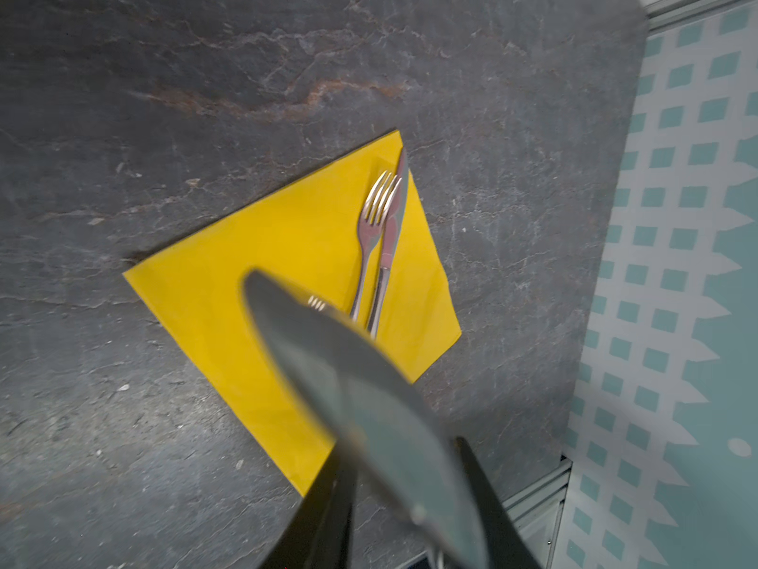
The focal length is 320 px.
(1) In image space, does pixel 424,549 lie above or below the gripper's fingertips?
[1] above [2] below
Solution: [2] below
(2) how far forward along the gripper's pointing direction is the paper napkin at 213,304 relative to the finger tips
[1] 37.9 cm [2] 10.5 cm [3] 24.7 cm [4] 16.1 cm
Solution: [2] 10.5 cm
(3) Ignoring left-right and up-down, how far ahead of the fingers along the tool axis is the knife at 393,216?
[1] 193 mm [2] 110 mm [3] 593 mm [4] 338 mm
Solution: [1] 193 mm
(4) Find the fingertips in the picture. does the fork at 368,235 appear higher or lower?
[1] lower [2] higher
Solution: [2] higher
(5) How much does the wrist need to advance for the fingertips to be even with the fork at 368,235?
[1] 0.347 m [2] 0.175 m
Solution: [2] 0.175 m
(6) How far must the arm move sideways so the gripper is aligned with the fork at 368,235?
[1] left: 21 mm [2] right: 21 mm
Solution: [1] left: 21 mm
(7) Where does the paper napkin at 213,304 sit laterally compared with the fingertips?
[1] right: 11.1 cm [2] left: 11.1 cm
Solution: [2] left: 11.1 cm
